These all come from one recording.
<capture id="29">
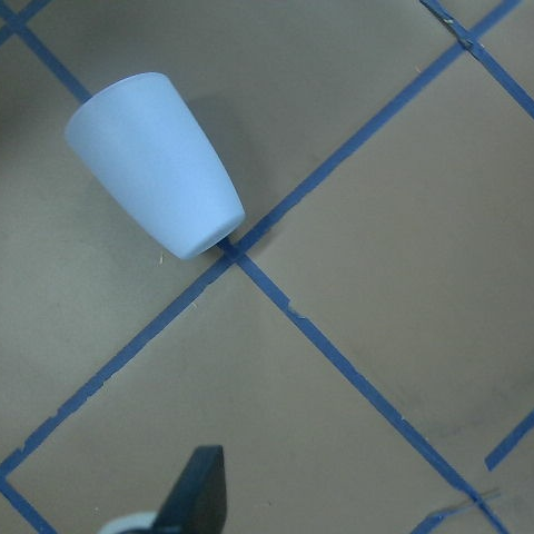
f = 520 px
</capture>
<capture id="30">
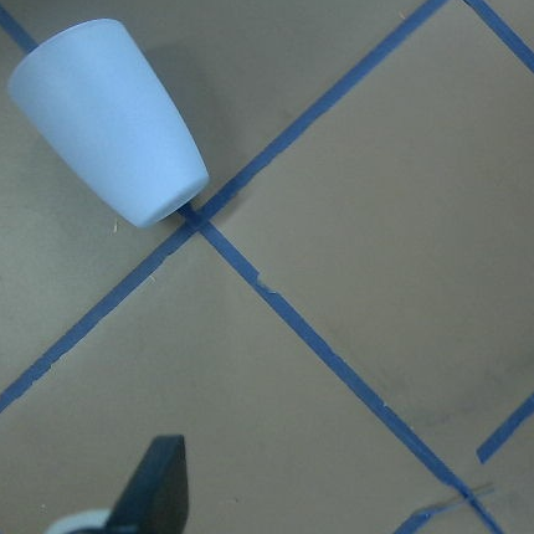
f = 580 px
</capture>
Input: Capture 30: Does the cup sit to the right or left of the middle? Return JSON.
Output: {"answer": "left"}
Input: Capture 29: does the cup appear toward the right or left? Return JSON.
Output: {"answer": "left"}
